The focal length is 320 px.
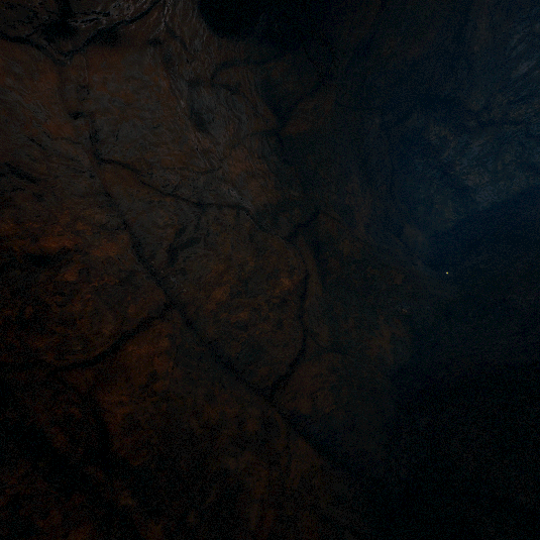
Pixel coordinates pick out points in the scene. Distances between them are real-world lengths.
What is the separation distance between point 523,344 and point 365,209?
447 centimetres

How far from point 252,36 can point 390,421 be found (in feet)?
16.3

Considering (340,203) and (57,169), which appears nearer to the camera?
(57,169)

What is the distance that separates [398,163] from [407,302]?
228 inches

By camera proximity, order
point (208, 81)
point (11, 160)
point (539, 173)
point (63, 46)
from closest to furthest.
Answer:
point (11, 160) → point (63, 46) → point (208, 81) → point (539, 173)

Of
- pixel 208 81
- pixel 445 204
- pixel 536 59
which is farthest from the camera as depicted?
pixel 445 204

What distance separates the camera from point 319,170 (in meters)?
5.98

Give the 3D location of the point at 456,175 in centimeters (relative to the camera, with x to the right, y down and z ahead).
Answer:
(516, -261, 872)

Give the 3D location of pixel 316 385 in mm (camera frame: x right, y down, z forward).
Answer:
(489, 1203, 3287)

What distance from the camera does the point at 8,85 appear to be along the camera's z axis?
257cm

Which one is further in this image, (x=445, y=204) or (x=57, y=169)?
(x=445, y=204)

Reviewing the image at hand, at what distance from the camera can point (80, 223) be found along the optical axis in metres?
2.85

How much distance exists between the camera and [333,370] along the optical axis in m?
3.53

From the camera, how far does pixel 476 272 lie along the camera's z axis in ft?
18.2

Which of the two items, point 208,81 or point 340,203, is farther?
point 340,203

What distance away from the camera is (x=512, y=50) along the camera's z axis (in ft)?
23.2

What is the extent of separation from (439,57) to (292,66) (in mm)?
4126

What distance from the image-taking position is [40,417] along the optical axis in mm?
2073

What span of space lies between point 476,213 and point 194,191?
26.9 ft

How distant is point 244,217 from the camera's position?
13.4 ft

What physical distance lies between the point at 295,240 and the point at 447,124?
6.56 metres

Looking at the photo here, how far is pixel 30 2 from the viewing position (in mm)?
2372

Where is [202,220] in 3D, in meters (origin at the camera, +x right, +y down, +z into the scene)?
(-0.73, -0.54, 3.65)
